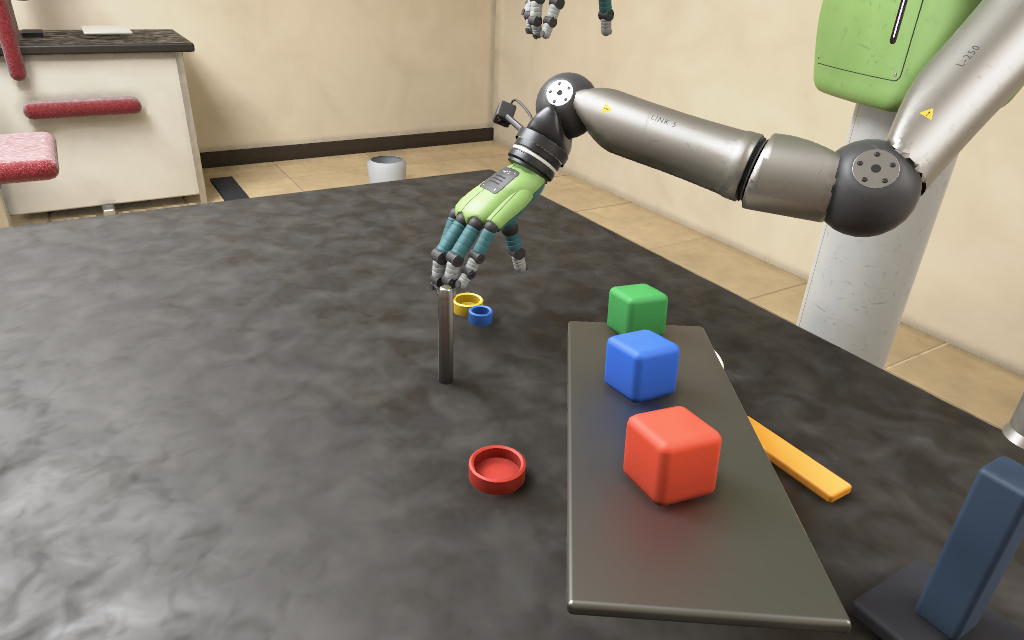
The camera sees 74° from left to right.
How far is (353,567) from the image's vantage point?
50.8 cm

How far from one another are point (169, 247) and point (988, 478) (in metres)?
1.033

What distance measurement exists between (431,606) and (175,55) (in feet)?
11.205

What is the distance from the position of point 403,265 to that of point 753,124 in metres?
2.537

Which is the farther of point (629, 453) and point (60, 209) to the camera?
point (60, 209)

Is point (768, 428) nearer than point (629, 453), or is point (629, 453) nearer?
point (629, 453)

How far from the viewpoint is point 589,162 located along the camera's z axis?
413.2 cm

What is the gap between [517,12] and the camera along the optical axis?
444.4 cm

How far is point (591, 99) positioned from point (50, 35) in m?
3.482

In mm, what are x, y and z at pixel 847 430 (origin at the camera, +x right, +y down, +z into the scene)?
(339, 112, 689)

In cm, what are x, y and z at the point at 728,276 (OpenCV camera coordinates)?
(95.0, -19.1, 299.3)

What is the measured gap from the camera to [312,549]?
52.2 cm

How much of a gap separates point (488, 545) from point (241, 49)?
4.135m

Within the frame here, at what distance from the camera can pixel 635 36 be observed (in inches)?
140.93

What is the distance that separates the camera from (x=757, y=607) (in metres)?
0.317

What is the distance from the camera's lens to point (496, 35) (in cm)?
471.5

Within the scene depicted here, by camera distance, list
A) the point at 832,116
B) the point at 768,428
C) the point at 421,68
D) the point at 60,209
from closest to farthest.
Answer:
the point at 768,428, the point at 832,116, the point at 60,209, the point at 421,68

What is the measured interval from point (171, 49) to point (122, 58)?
21.2 cm

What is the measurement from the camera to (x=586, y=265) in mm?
1037

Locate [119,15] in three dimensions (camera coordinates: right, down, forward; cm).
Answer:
(-206.2, -160.0, 358.3)

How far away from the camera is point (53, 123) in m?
3.053

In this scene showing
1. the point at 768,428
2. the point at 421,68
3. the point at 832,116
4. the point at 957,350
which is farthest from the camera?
the point at 421,68

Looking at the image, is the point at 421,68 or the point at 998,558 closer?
the point at 998,558
